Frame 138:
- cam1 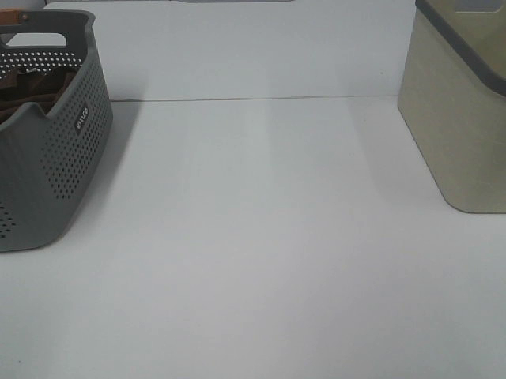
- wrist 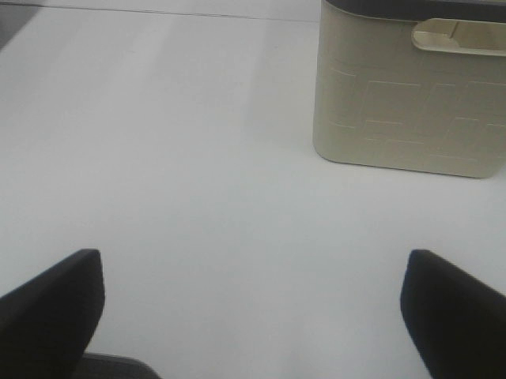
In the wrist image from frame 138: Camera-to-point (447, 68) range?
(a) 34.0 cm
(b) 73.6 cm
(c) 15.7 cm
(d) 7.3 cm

(a)

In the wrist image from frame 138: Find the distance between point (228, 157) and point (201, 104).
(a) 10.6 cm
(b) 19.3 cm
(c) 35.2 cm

(a)

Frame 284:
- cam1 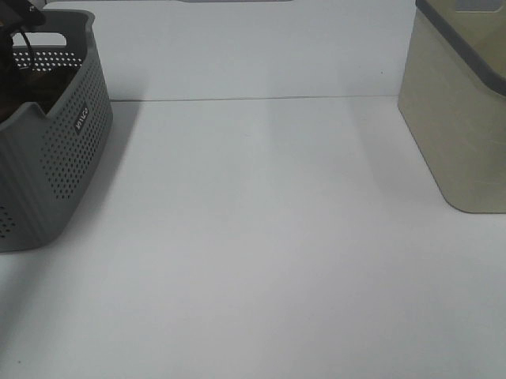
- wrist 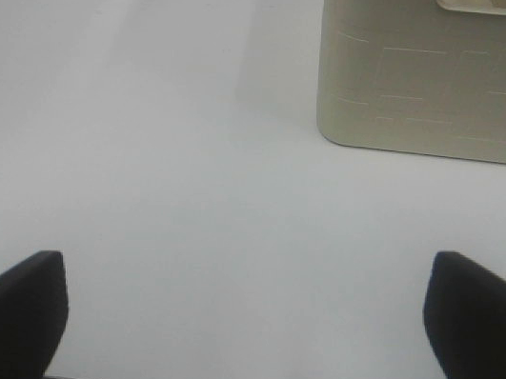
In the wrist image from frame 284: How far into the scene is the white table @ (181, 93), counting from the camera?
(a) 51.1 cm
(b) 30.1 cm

(a)

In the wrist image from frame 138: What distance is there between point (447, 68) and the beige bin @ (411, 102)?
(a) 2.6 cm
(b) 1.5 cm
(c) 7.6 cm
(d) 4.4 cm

(d)

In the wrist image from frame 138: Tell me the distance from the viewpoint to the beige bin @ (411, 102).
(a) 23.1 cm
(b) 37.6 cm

(b)

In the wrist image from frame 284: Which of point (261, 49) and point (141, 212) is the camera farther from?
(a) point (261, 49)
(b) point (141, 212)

(a)

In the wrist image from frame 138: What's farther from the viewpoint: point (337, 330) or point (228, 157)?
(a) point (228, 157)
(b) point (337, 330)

(a)

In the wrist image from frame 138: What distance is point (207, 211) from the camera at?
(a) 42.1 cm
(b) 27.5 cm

(a)

